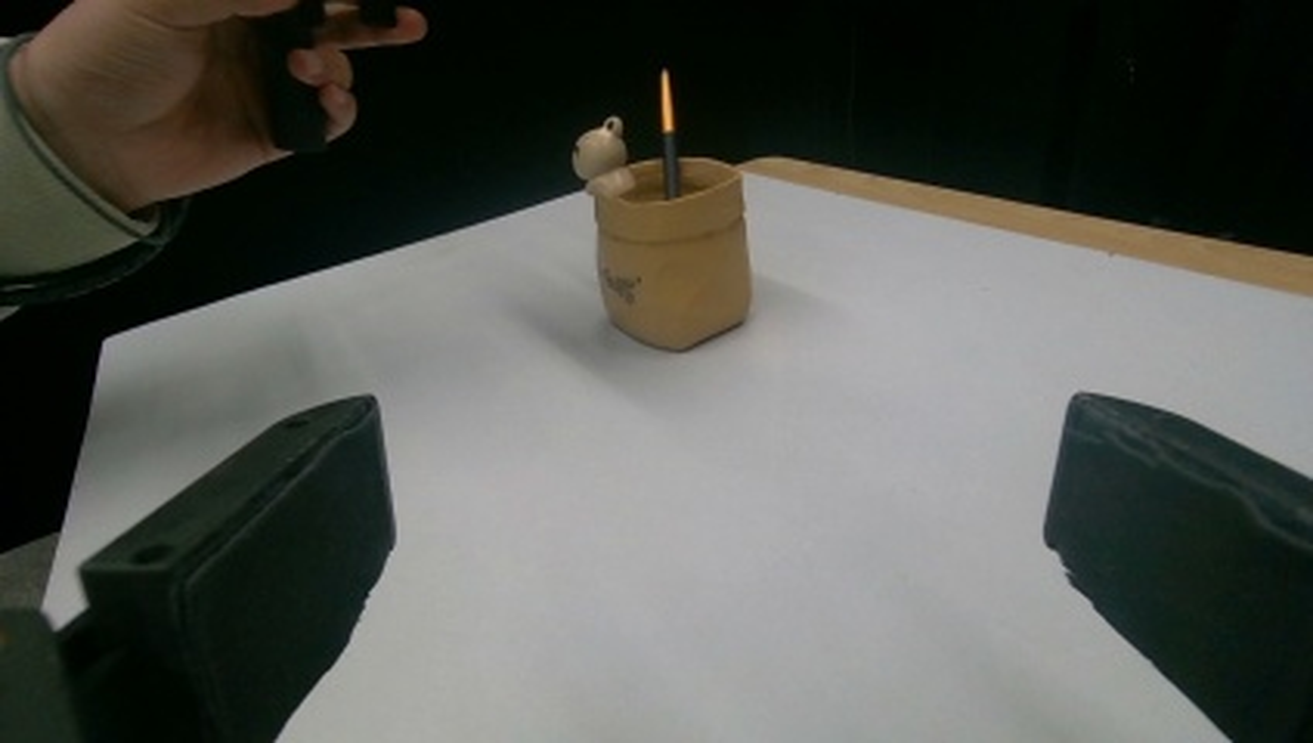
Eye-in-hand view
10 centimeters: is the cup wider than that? no
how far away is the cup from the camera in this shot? I'd say 31.4 centimeters.
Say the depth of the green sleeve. Somewhere near 28.0 centimeters.
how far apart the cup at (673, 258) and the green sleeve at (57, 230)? The distance is about 26.1 centimeters.
